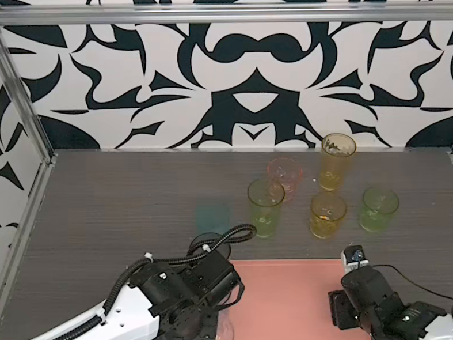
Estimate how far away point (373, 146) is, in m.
1.283
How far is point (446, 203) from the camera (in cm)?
114.7
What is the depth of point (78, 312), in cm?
49.7
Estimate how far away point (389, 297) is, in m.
0.681
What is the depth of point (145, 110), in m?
1.189
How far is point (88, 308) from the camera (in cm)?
50.3
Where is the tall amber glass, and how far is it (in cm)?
(335, 169), 116.6 cm
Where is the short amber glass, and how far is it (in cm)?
(324, 222), 108.3 cm
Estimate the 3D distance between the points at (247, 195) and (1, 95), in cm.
65.5
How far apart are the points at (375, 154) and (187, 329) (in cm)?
85.5
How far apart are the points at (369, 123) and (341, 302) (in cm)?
61.3
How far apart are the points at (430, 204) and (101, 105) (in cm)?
90.8
